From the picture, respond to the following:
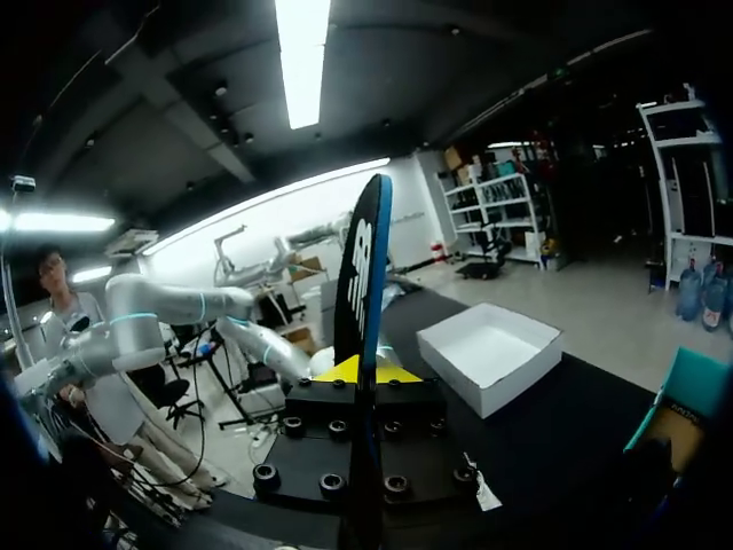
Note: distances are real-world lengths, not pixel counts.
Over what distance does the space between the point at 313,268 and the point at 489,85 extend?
4.425 meters

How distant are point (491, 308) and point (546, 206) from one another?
9.709ft

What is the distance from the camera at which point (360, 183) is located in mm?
4883

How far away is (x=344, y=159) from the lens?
475.6cm

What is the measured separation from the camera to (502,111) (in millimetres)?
3004

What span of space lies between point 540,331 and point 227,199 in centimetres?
548.7

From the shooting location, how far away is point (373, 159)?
4703 mm

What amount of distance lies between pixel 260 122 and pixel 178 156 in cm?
155.5

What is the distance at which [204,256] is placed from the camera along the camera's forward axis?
4.384 meters

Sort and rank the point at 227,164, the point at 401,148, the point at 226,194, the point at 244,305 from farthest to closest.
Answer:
the point at 401,148 → the point at 226,194 → the point at 227,164 → the point at 244,305

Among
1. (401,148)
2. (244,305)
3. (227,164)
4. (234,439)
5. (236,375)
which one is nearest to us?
(244,305)

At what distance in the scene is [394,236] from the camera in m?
5.081

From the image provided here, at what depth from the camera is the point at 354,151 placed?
476.8 cm

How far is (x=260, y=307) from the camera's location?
4.508m

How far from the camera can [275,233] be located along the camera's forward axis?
466.7 centimetres

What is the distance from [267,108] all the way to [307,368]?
359.9 cm

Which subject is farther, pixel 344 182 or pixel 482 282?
pixel 344 182

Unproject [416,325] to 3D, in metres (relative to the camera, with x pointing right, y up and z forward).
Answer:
(0.214, -0.250, 1.058)

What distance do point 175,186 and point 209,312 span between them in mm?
5036

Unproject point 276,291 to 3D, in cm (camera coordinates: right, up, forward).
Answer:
(-184.5, -42.7, 462.2)

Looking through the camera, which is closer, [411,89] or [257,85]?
[257,85]

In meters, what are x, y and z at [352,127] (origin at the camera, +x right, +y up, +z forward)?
(-0.337, 2.919, 4.366)

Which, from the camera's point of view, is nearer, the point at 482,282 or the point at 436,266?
the point at 482,282
